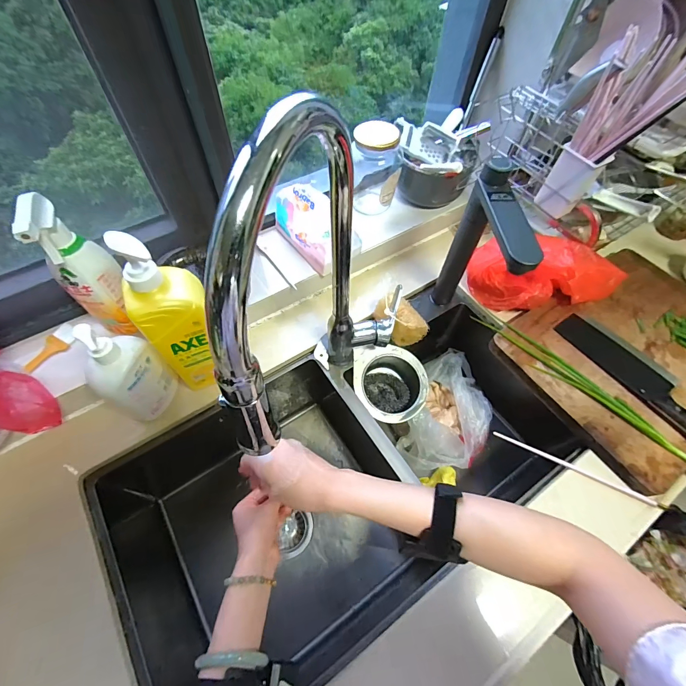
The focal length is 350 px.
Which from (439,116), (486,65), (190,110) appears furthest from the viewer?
(439,116)

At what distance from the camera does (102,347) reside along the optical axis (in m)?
0.42

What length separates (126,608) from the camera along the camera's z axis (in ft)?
1.42

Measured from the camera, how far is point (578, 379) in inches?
21.71

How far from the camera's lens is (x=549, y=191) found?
1.945 feet

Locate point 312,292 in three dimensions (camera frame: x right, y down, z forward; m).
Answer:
(-0.058, -0.097, 0.666)

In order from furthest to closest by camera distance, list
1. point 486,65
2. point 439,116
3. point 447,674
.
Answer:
point 439,116 > point 486,65 > point 447,674

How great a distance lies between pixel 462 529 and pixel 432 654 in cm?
22.4

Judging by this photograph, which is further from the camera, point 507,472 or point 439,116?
point 439,116

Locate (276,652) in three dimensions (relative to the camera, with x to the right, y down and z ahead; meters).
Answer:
(-0.106, 0.494, 0.552)

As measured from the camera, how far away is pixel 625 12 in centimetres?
49.0

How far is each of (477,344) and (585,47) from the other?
550 mm

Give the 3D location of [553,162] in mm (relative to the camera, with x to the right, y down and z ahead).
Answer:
(345, -296, 568)

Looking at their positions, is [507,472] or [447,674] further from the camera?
[507,472]

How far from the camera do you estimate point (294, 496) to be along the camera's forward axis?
13.69 inches

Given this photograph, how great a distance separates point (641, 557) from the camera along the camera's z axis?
52.2cm

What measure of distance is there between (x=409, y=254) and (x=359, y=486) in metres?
0.54

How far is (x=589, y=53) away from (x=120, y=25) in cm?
65.9

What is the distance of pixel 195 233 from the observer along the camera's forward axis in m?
0.59

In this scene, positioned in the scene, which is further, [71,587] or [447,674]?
[71,587]

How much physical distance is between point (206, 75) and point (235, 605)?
0.62 meters

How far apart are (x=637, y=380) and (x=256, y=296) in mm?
640

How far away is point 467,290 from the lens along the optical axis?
2.243ft
